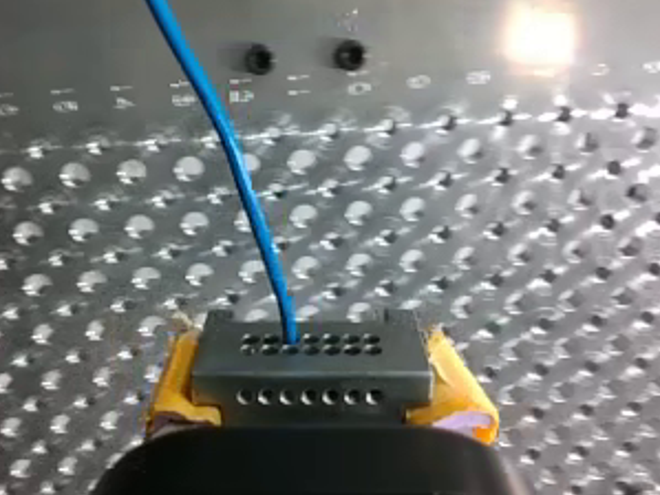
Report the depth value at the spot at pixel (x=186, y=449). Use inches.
Looks like 3.2 inches.

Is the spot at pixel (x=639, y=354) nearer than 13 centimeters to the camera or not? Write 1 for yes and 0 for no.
0

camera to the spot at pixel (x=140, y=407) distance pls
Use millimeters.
262 millimeters from the camera.

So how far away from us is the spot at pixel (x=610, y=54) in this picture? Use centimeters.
The camera is 23.0 centimeters from the spot at pixel (x=610, y=54).

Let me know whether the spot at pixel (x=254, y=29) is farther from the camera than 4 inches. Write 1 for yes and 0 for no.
1

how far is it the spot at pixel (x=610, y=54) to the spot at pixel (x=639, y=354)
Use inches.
The distance is about 4.6 inches.

